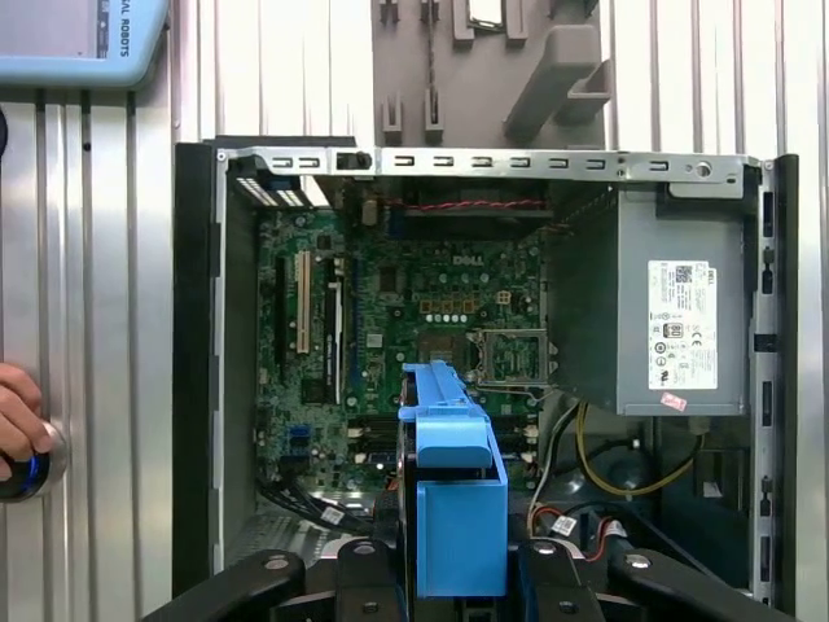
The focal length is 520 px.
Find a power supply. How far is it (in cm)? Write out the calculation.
Location: (661, 312)
Opposite edges: (650, 415), (654, 192)
Apparent size = √((654 - 650)² + (415 - 192)²) = 223 px
True size ≈ 13.4 cm
Distance = focal length · true size / apparent size = 520 · 13.4 / 223 = 31.2 cm
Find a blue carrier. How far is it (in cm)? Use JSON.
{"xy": [452, 493], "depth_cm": 11.8}
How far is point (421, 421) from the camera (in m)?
0.127
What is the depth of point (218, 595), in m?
0.096
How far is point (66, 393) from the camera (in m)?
0.458
